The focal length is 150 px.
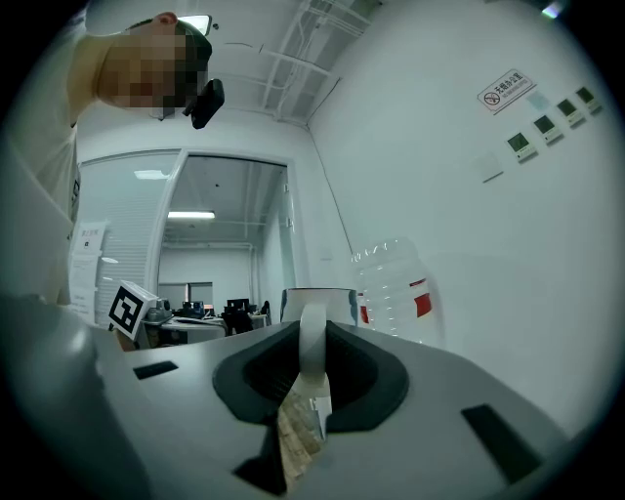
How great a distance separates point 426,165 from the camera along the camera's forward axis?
476 millimetres

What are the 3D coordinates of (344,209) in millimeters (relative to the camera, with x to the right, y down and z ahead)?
(208, -272, 963)

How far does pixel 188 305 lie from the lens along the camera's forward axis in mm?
2929

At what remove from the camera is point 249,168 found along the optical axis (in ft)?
7.839

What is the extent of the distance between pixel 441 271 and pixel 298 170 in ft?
4.199

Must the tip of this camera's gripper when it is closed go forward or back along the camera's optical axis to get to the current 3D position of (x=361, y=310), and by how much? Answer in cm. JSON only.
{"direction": "forward", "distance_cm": 34.7}

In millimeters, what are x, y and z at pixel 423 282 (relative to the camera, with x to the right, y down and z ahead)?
(326, 98, 373)

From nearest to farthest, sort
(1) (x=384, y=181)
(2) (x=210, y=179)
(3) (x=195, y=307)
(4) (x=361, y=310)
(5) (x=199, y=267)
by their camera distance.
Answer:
(4) (x=361, y=310), (1) (x=384, y=181), (2) (x=210, y=179), (3) (x=195, y=307), (5) (x=199, y=267)

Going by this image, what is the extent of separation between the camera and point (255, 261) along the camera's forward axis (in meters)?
4.319

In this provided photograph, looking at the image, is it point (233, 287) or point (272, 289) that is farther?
point (233, 287)

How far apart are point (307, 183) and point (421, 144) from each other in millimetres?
922

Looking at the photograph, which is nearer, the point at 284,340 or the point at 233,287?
the point at 284,340

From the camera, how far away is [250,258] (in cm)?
428.4

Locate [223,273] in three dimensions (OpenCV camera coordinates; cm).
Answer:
(-259.0, 69.7, 382.4)

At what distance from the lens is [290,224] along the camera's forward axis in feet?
3.549

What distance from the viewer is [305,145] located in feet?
4.576

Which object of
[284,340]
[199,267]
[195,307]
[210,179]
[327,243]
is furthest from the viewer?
[199,267]

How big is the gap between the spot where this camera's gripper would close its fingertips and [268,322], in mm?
4098

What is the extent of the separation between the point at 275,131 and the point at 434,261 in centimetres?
177.9

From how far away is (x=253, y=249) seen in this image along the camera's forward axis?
14.466ft

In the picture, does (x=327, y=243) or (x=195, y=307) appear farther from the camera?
(x=195, y=307)

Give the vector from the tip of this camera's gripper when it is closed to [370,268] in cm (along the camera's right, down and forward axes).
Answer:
(17.9, 0.2, 31.7)

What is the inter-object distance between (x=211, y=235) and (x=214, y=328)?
464.9 centimetres

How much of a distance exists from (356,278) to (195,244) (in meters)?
4.689

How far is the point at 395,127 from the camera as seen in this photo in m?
0.566

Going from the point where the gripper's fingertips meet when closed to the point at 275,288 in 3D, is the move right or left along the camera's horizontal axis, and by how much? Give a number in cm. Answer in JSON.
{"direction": "left", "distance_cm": 77.5}

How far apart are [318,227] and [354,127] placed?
77.2 cm
